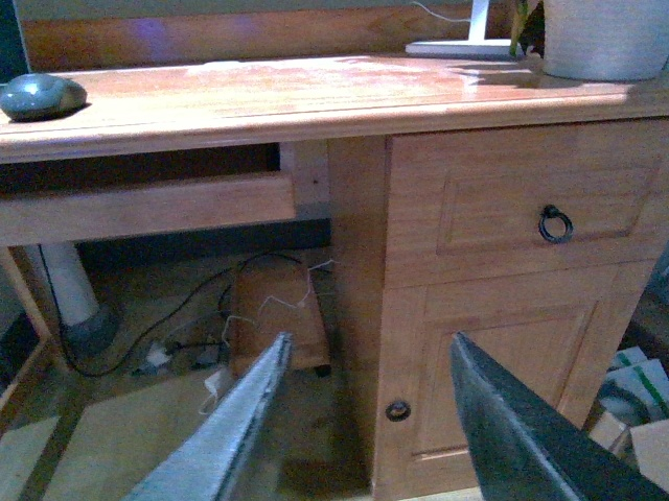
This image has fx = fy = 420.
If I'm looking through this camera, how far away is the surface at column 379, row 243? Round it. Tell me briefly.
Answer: The estimated depth of the surface at column 379, row 243 from the camera is 51 cm.
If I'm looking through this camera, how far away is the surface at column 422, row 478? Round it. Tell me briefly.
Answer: The estimated depth of the surface at column 422, row 478 from the camera is 77 cm.
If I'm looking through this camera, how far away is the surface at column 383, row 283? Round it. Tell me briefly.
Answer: The estimated depth of the surface at column 383, row 283 from the camera is 53 cm.
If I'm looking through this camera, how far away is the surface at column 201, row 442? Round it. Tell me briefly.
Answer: The estimated depth of the surface at column 201, row 442 from the camera is 7 cm.
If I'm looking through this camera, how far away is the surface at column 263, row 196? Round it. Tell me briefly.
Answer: The estimated depth of the surface at column 263, row 196 from the camera is 41 cm.
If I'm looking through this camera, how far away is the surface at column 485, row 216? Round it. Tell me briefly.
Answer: The estimated depth of the surface at column 485, row 216 from the camera is 49 cm.
